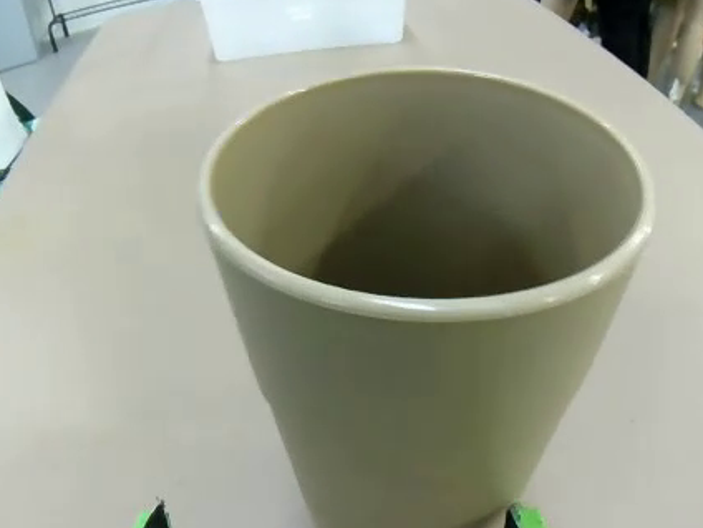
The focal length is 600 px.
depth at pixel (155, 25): 28.7 inches
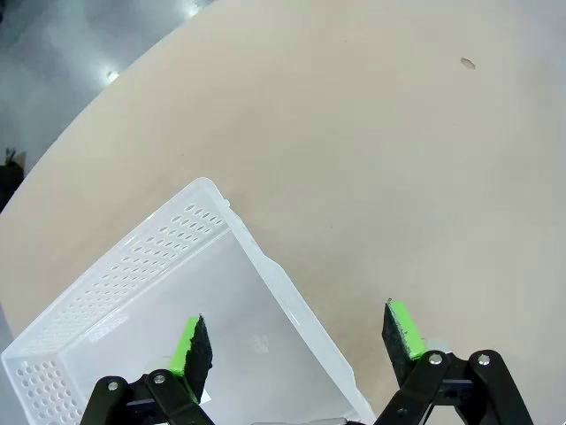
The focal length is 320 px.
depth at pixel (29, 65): 53.1 inches
